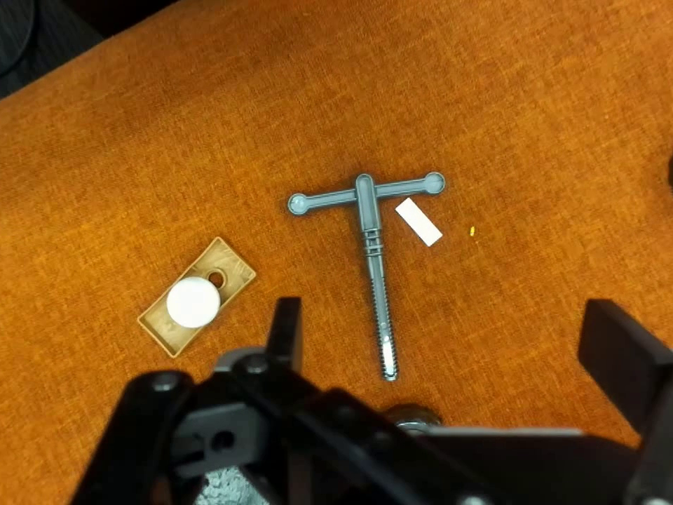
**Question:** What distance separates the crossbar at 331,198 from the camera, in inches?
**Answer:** 14.5 in from the camera.

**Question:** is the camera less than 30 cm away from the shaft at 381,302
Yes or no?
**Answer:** no

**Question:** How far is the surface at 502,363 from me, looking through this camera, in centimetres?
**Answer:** It's 36.6 cm away.

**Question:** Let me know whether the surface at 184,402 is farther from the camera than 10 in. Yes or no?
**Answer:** no

